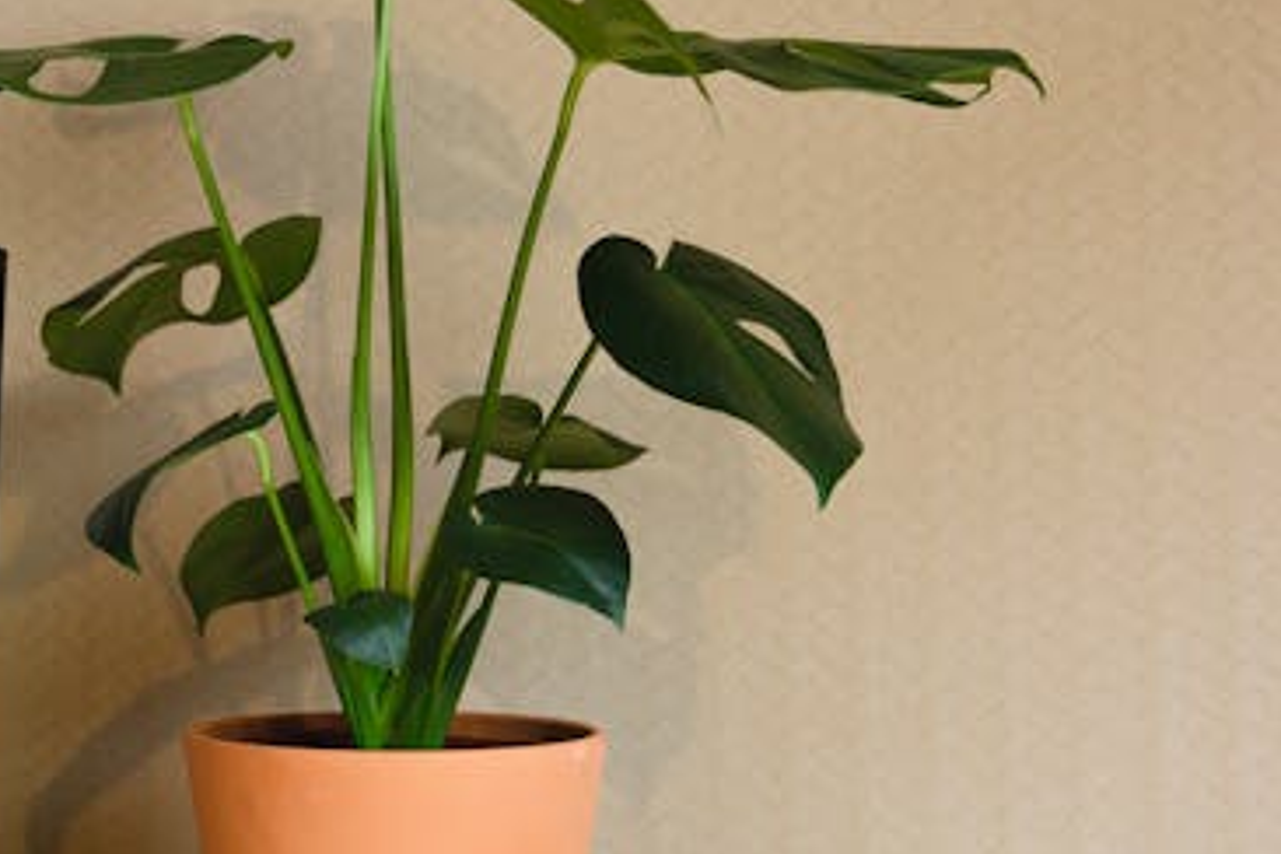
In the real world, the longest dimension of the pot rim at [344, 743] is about 0.5 ft.
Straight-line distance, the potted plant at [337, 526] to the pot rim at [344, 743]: 0.3 ft.
